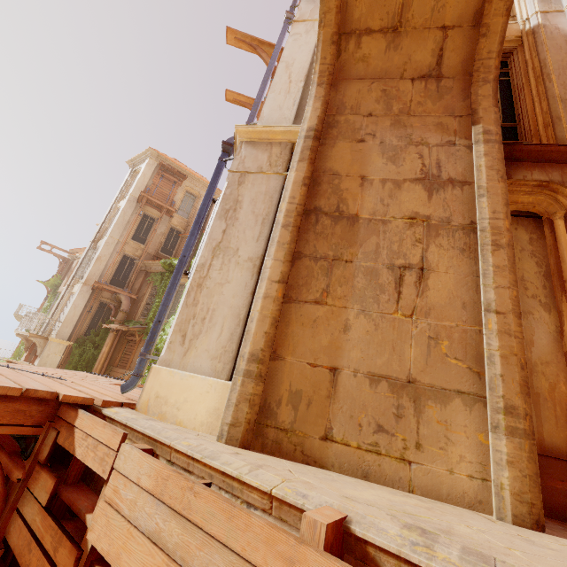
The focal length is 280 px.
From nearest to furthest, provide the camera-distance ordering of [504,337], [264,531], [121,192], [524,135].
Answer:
[264,531] → [504,337] → [524,135] → [121,192]

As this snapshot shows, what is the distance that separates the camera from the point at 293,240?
11.9ft

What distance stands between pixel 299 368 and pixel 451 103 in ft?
14.9

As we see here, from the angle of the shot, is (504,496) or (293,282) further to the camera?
(293,282)

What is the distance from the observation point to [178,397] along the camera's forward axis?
10.9 feet

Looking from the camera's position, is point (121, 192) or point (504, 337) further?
point (121, 192)

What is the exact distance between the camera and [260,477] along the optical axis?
1.78 metres

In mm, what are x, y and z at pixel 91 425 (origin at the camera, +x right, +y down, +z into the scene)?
(-1699, 1260, 2512)

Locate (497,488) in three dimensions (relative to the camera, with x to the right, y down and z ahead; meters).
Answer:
(1.77, 1.70, 2.35)

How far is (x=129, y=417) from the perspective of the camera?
109 inches

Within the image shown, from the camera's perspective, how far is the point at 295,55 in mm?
6082

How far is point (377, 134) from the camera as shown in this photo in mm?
4332

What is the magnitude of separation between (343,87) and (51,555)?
21.4 feet

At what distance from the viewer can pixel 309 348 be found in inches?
124

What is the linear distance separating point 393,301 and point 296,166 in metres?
2.37

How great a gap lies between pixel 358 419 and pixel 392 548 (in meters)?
1.57

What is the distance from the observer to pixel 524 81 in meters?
5.29

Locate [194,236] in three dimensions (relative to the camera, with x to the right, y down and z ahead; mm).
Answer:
(-1421, -756, 4523)

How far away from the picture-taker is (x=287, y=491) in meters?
1.65

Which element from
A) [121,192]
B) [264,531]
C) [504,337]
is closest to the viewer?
[264,531]

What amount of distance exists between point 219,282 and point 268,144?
2.65m

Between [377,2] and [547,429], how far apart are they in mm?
6382
